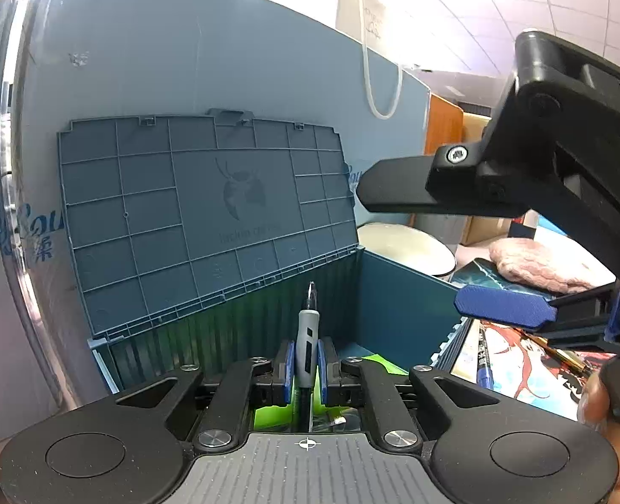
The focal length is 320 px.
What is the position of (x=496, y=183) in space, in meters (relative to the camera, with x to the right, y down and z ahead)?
(0.045, -0.017, 0.066)

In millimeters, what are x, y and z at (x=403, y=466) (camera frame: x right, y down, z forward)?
(18, 41, 49)

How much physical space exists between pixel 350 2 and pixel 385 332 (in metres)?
0.305

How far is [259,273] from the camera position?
18.4 cm

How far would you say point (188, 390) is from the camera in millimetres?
77

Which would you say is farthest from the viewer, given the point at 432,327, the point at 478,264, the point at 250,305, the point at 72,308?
the point at 478,264

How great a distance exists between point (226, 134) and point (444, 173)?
133mm

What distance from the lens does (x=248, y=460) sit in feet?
0.168

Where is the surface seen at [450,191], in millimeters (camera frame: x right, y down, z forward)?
(38, -17, 79)

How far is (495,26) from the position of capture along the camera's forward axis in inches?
96.55

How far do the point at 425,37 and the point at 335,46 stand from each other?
4.649 m

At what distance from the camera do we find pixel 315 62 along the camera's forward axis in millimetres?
211

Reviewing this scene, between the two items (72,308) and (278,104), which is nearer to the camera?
(72,308)

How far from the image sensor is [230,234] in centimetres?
17.1

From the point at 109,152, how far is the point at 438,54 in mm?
5413

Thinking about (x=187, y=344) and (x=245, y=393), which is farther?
(x=187, y=344)

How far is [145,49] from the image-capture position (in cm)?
11.9

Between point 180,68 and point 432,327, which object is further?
point 432,327

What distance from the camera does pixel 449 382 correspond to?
8.1cm

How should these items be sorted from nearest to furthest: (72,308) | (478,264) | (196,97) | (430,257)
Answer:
(72,308) → (196,97) → (430,257) → (478,264)

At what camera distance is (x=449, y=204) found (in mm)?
81

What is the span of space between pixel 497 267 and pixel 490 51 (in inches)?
176.87

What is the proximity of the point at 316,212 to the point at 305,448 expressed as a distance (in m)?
0.180
